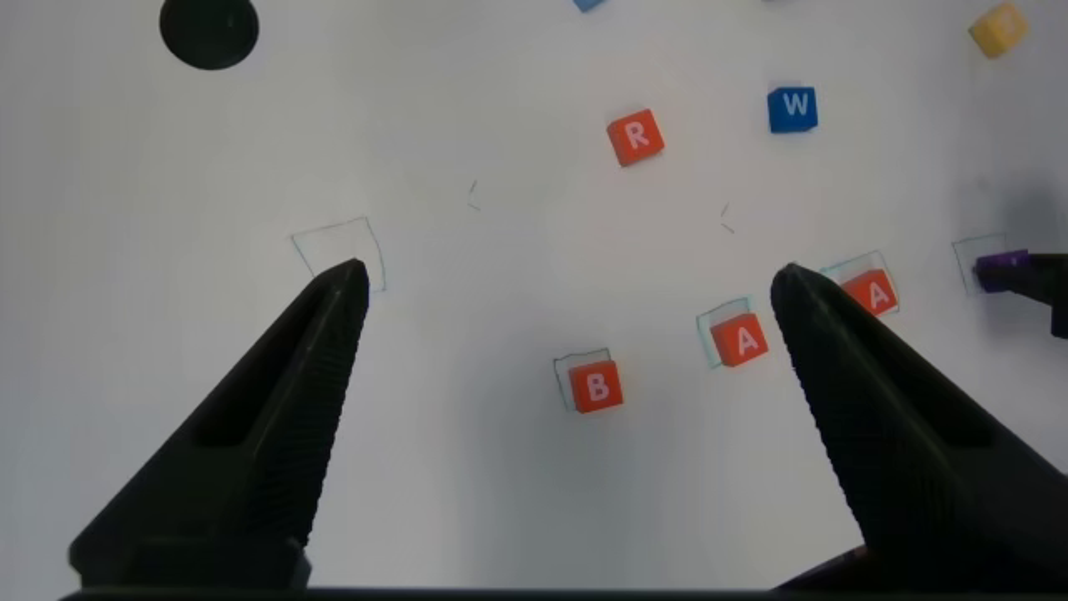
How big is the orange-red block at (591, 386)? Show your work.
True span ≈ 3.3 cm
Edge pixels: (572, 391), (619, 381)
Span in the image = √((619 − 572)² + (391 − 381)²) = 48 px
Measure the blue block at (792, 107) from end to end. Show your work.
True span ≈ 3.3 cm
Edge pixels: (790, 86), (795, 133)
Span in the image = √((795 − 790)² + (133 − 86)²) = 47 px
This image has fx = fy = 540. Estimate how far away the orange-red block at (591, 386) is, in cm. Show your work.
Depth = focal length × true span ÷ span in the image = 540 × 3.3 ÷ 48 = 37.1 cm
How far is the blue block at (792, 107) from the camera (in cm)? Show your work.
Depth = focal length × true span ÷ span in the image = 540 × 3.3 ÷ 47 = 37.9 cm
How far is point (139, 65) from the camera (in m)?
0.334
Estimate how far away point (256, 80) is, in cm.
34.5
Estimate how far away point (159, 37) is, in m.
0.336
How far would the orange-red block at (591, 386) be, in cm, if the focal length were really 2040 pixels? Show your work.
Depth = focal length × true span ÷ span in the image = 2040 × 3.3 ÷ 48 = 140.2 cm
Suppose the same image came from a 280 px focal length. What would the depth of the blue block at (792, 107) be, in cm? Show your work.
Depth = focal length × true span ÷ span in the image = 280 × 3.3 ÷ 47 = 19.7 cm
